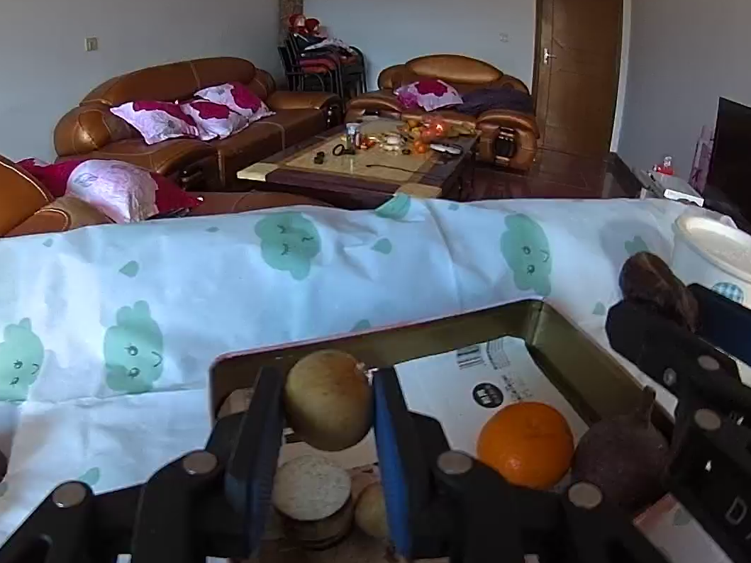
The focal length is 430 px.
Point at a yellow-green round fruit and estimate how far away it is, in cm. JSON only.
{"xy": [325, 386], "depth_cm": 10.6}
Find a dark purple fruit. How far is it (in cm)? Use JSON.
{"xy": [649, 281], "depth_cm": 11.4}
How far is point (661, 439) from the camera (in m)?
0.141
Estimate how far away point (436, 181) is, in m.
1.559
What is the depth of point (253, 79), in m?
3.407
